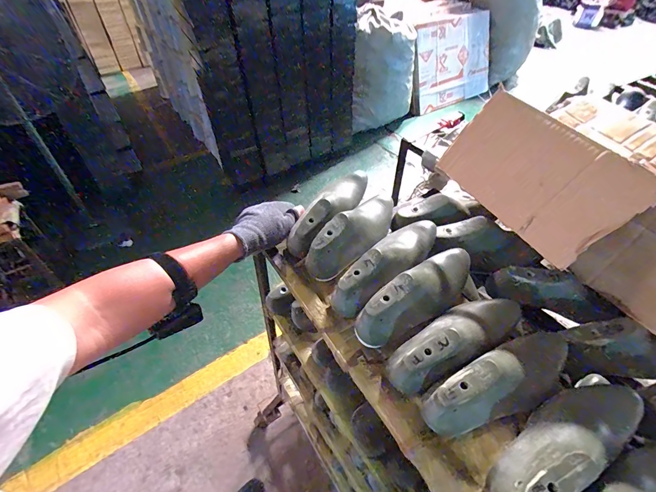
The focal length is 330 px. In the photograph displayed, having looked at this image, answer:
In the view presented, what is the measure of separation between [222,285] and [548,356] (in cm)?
152.9

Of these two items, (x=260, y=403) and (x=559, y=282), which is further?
(x=260, y=403)

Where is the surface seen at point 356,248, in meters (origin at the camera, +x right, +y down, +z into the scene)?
(0.049, 0.005, 0.564)

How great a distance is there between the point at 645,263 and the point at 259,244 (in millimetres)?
575

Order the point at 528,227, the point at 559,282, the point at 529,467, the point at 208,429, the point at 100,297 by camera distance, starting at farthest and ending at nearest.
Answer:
1. the point at 208,429
2. the point at 559,282
3. the point at 528,227
4. the point at 100,297
5. the point at 529,467

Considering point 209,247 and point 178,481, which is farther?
point 178,481

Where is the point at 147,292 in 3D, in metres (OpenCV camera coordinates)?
(-0.229, 0.058, 0.416)

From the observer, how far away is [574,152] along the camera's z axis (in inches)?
17.66

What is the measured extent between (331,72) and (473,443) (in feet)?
7.895

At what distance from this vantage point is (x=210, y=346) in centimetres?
154.2

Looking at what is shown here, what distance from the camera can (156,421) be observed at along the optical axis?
52.05 inches

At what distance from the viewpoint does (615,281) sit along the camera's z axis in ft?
1.690

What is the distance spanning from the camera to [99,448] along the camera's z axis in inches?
49.28

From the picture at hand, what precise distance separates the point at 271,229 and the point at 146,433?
3.999 feet

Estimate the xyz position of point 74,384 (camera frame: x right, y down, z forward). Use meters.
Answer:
(-1.067, 0.584, 1.383)

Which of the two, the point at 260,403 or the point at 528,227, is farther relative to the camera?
the point at 260,403

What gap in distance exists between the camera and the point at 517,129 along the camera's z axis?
506 millimetres

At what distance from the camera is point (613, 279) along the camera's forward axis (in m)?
0.516

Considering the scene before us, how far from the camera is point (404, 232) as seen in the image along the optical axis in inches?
23.22

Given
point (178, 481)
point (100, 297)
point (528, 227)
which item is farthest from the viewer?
point (178, 481)

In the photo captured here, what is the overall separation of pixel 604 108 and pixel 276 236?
2.263 feet

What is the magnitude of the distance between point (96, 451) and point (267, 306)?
3.636 feet

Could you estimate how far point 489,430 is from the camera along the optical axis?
16.15 inches
